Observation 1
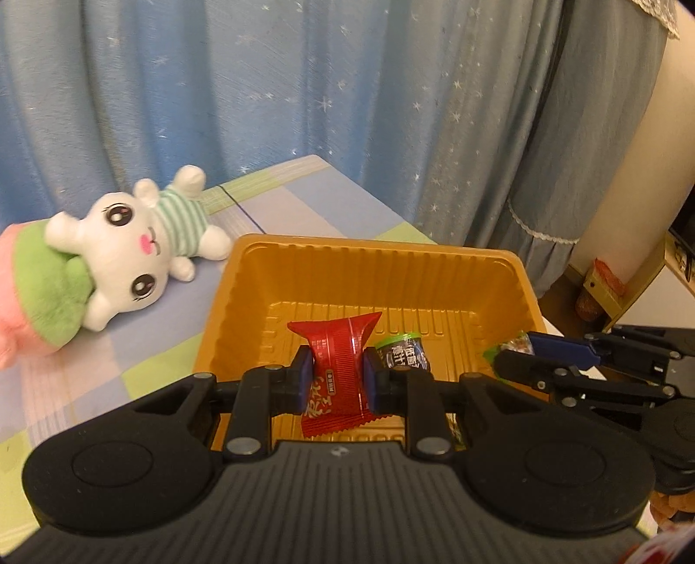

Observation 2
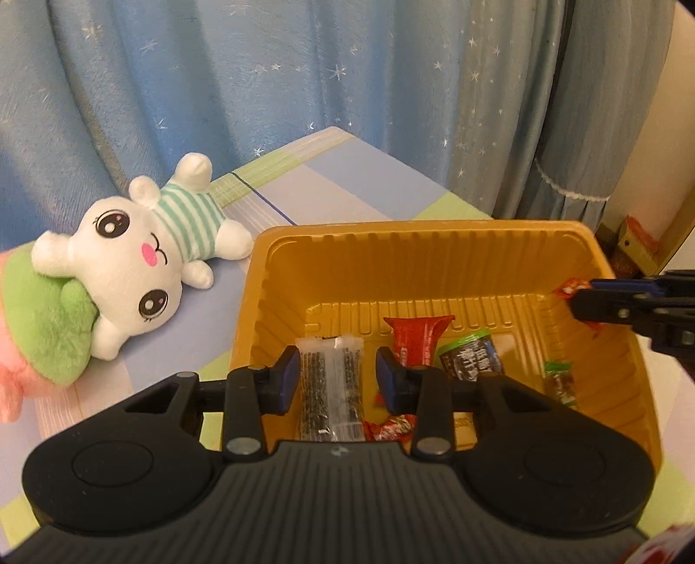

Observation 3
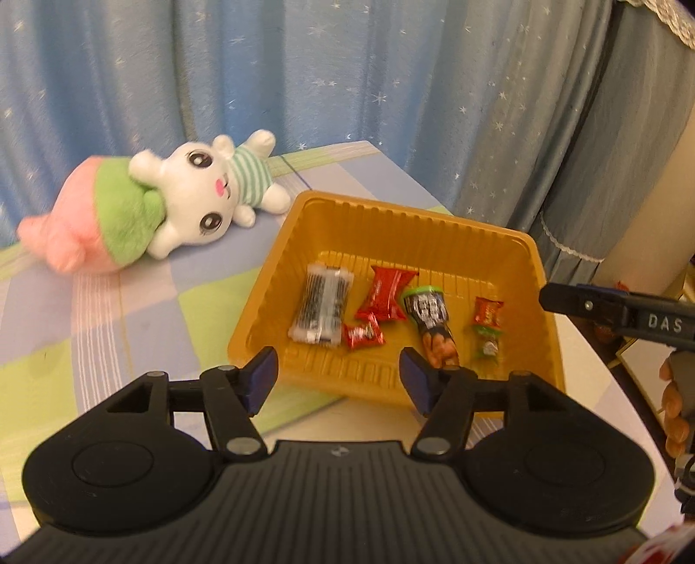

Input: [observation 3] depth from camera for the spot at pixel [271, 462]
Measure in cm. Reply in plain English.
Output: The spot at pixel [271, 462] appears at a camera distance of 5.5 centimetres.
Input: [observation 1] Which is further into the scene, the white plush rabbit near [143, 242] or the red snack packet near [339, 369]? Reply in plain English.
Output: Comparing how far the white plush rabbit near [143, 242] and the red snack packet near [339, 369] are from the camera, the farther is the white plush rabbit.
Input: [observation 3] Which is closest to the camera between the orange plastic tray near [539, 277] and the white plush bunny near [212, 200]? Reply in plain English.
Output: Measured from the camera, the closer of the orange plastic tray near [539, 277] and the white plush bunny near [212, 200] is the orange plastic tray.
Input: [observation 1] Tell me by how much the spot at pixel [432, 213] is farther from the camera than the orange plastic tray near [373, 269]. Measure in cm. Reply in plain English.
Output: The depth gap between the orange plastic tray near [373, 269] and the farther spot at pixel [432, 213] is 91.8 centimetres.
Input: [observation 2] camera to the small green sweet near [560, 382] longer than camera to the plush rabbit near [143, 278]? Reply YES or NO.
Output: NO.
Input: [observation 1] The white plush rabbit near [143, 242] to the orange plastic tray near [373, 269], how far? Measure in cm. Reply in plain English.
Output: distance from the white plush rabbit near [143, 242] to the orange plastic tray near [373, 269] is roughly 22.2 centimetres
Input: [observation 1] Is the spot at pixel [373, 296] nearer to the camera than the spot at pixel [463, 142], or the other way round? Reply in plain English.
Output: Checking the spot at pixel [463, 142] against the spot at pixel [373, 296], the one with less depth is the spot at pixel [373, 296].
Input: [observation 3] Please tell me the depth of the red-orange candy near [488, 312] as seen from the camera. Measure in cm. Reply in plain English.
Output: The picture puts the red-orange candy near [488, 312] at a depth of 31.5 centimetres.
